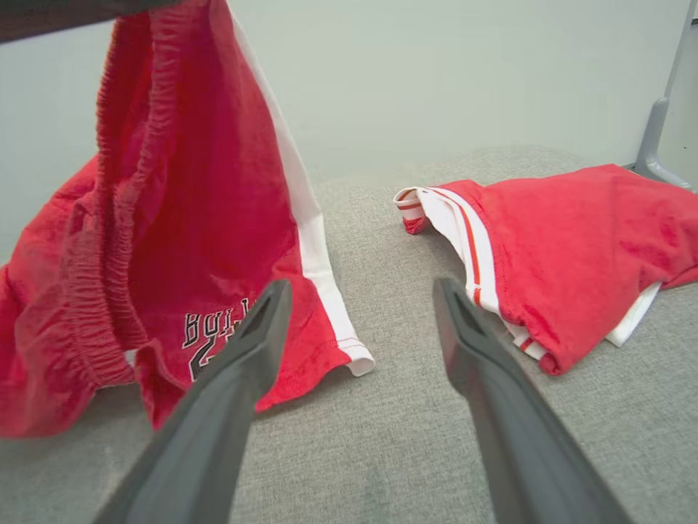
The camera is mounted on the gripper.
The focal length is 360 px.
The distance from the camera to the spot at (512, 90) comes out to 740 mm.
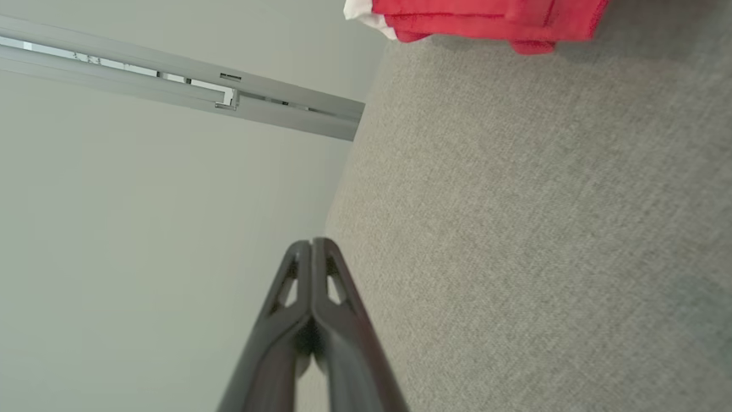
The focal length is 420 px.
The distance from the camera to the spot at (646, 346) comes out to 137 mm.
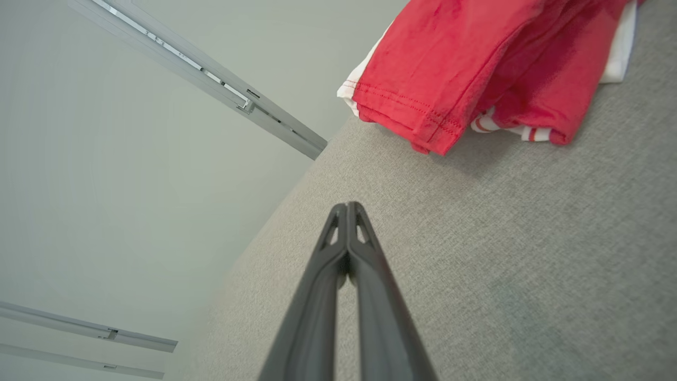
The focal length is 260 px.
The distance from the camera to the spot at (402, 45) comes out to 206 mm.
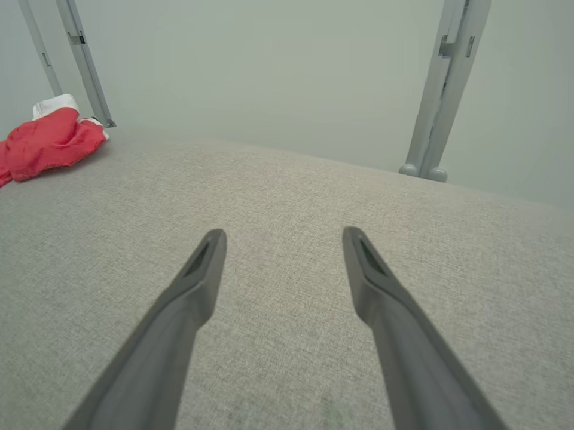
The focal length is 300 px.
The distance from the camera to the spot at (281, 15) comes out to 620 mm.
